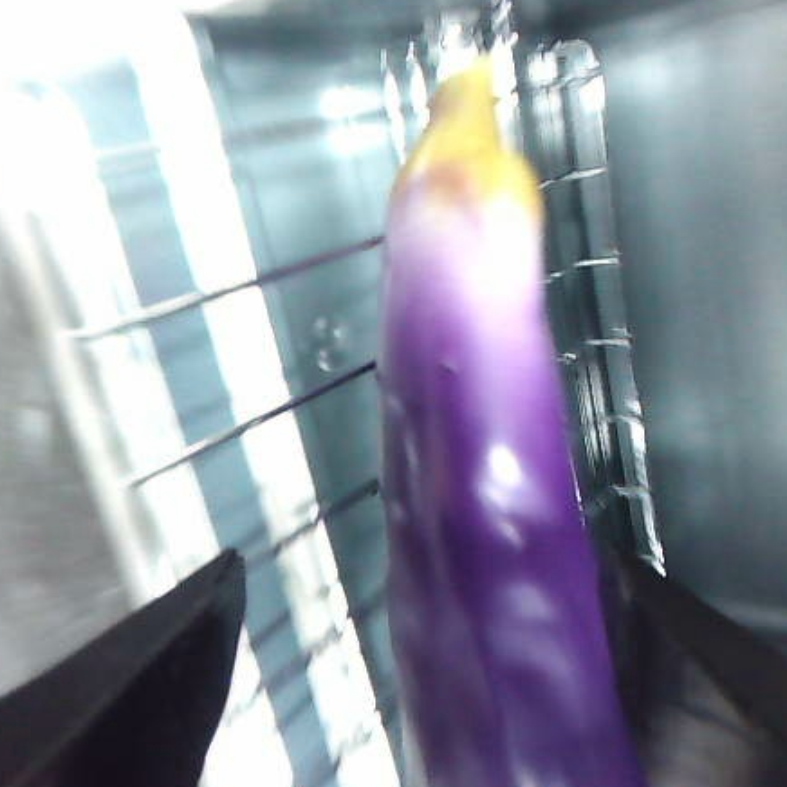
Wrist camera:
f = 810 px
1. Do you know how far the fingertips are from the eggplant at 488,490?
0.6 inches
